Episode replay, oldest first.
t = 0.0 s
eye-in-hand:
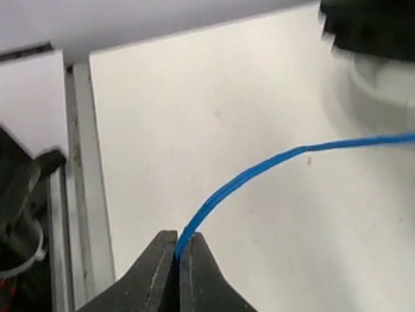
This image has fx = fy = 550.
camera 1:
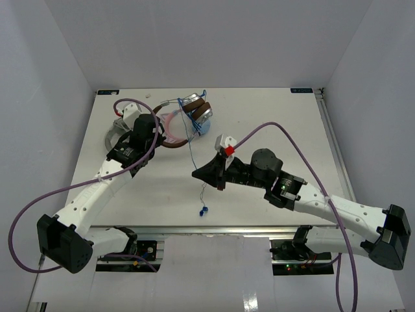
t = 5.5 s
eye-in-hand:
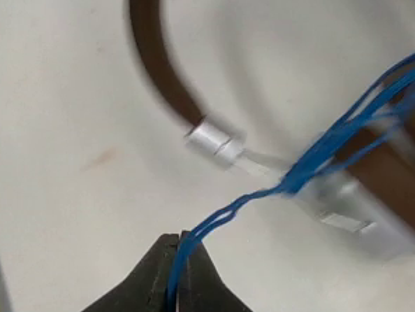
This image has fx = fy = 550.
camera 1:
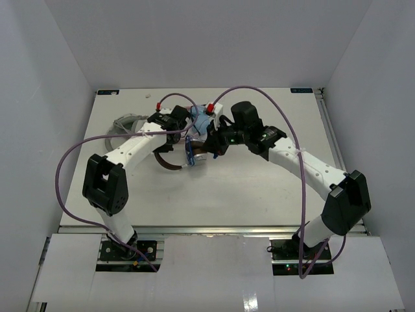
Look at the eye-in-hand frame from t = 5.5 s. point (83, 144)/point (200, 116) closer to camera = point (200, 116)
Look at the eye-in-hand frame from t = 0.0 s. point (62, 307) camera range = 48.0 cm
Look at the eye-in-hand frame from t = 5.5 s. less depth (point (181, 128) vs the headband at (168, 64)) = the headband at (168, 64)
